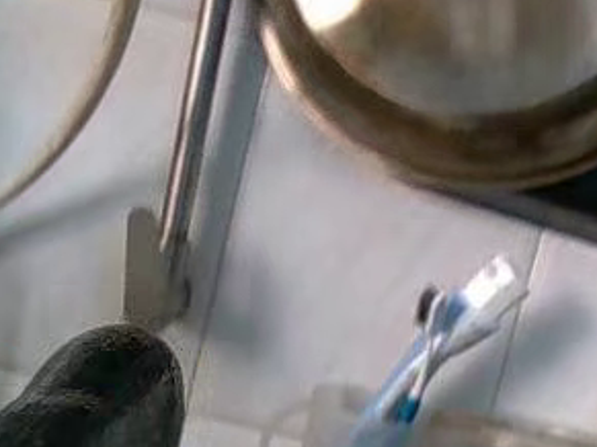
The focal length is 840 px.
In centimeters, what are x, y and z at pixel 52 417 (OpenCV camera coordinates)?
(-2.2, 1.8, 7.7)

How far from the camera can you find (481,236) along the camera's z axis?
51.4 centimetres

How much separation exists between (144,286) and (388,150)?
154 mm

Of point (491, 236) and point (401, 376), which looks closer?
point (401, 376)

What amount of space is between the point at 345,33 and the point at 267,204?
11.9 centimetres

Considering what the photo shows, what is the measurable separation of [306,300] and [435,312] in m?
0.116

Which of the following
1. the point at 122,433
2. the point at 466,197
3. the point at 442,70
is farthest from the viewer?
the point at 466,197

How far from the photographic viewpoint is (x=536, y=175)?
45.5 centimetres

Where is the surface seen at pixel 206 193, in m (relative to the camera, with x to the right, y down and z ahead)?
(-0.056, -0.017, 0.517)

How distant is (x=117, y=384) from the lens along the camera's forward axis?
0.086 metres

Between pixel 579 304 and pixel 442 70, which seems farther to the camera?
pixel 579 304

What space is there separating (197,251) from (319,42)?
0.490ft

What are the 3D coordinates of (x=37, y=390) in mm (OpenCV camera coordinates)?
(-26, 17, 84)

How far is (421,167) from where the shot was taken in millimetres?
471

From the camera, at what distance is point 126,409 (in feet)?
0.272

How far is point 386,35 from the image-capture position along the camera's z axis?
444 millimetres

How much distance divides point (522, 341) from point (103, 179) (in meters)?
0.279

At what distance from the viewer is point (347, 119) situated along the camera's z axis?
18.63 inches

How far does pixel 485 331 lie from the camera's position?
1.441 ft

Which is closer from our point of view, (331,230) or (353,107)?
(353,107)

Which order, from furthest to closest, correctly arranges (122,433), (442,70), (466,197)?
(466,197)
(442,70)
(122,433)

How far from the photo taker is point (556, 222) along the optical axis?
49.9 centimetres

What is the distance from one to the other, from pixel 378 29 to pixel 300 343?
19.7 centimetres
